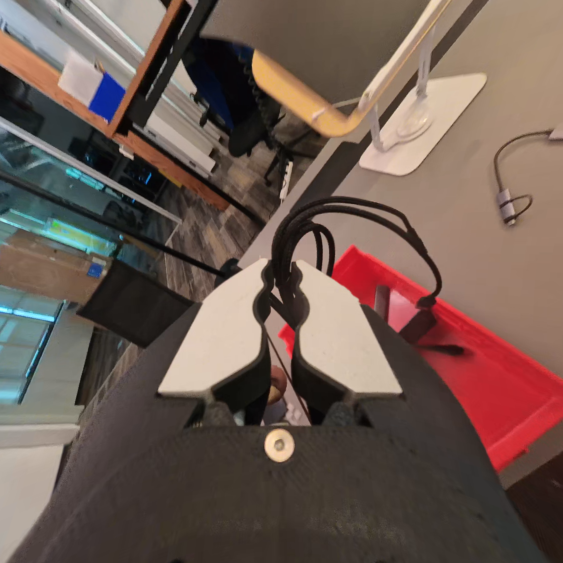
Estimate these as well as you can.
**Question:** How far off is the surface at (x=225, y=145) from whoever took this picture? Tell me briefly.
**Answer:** 12.8 feet, roughly.

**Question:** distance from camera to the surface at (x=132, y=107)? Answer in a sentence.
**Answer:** It's roughly 4.3 feet from the lens.

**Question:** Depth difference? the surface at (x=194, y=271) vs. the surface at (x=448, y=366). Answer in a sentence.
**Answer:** The surface at (x=194, y=271) is 8.4 feet farther back.

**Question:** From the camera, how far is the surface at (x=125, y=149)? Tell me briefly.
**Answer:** Approximately 7.4 feet.

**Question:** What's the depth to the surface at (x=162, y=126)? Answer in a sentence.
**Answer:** It's roughly 10.7 feet from the lens.

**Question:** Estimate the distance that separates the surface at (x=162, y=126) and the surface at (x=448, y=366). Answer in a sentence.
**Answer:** My estimate is 13.6 feet.

